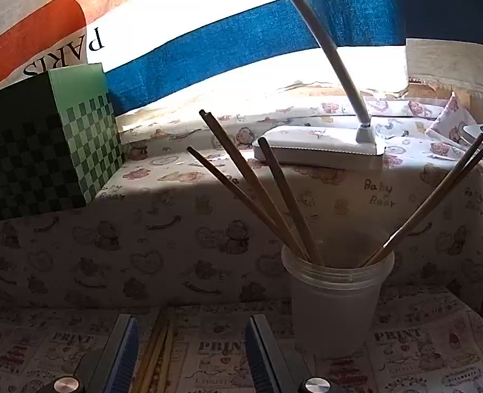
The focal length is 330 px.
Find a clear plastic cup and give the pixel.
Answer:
(334, 301)

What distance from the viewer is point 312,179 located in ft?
0.977

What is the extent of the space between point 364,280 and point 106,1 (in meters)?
0.429

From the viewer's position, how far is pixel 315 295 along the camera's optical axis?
0.244 m

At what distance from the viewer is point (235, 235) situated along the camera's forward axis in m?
0.320

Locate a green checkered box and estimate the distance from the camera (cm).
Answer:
[33,156], 25.6 cm

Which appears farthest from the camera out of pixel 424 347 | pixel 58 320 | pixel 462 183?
pixel 58 320

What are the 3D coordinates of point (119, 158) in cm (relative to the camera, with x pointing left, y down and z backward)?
(14.7, -4.9, -38.1)

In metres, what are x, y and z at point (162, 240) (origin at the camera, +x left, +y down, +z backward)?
(0.080, 0.044, -0.321)

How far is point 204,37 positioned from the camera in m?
0.351

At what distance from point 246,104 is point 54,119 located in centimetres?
22.4

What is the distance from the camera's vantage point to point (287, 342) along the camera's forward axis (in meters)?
0.294

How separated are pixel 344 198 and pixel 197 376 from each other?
21.3 cm

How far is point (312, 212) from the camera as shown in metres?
0.312

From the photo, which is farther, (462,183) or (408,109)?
(408,109)

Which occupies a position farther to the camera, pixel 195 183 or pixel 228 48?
pixel 228 48

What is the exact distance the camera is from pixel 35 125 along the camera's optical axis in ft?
0.802

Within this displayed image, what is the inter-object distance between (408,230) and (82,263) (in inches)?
12.79

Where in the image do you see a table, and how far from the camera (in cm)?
[432,359], 24.3 cm

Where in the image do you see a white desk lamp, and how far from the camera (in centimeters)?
[320, 148], 29.6 centimeters

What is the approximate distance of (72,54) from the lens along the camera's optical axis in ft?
1.204
